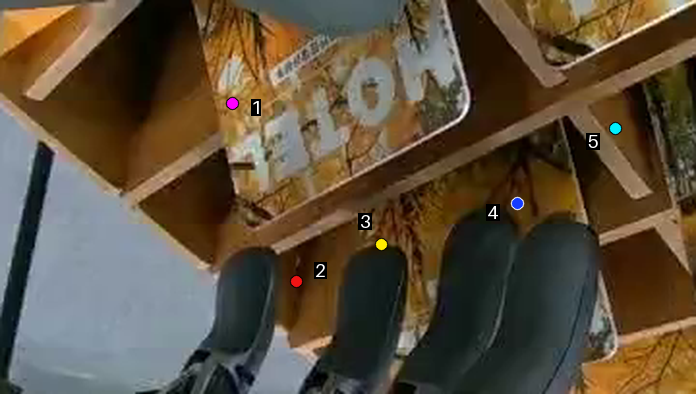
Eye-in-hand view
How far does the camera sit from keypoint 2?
20.5 cm.
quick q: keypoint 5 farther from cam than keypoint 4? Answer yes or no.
No.
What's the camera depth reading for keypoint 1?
15.4 cm.
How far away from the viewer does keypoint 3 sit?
17.6 cm.
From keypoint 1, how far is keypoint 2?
6.4 cm.
